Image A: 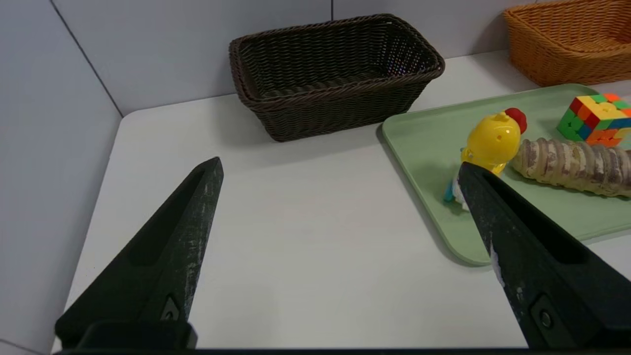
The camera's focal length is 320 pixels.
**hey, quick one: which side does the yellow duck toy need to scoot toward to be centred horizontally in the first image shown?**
left

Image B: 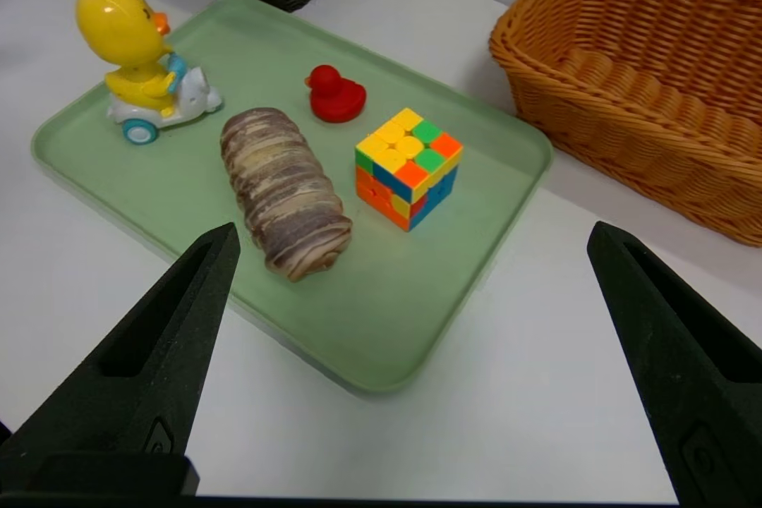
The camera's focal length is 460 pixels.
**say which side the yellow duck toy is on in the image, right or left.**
left

